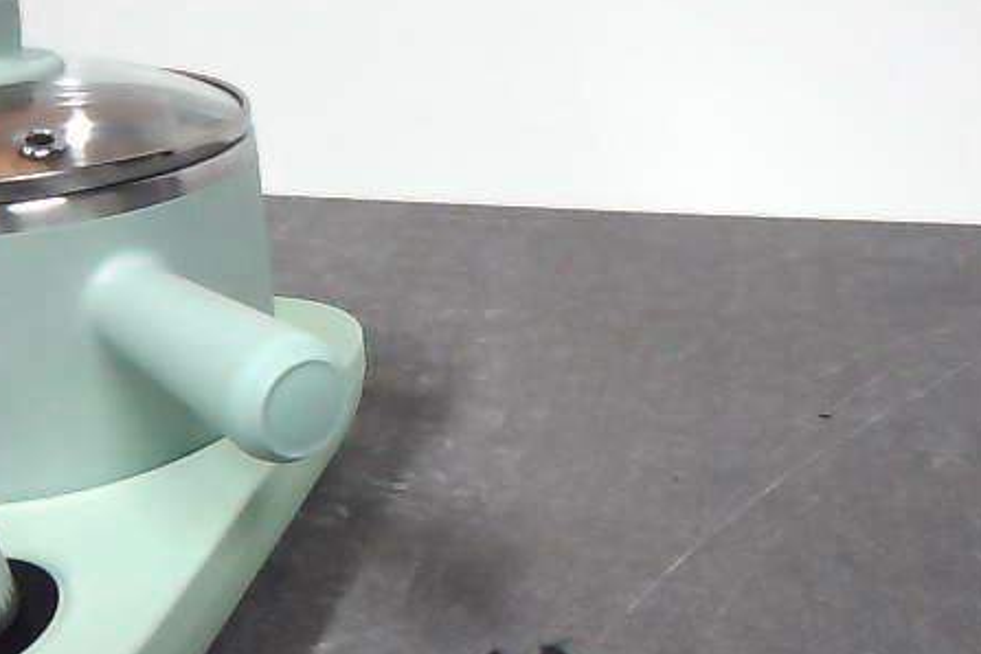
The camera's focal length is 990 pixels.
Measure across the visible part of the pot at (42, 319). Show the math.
Physical span ~ 13.6 cm
Edge pixels: (71, 58), (77, 488)
Apparent span = sqrt((77 - 71)**2 + (488 - 58)**2) = 430 px
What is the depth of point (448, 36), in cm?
67.4
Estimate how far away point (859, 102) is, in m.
0.65
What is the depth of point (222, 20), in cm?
68.8
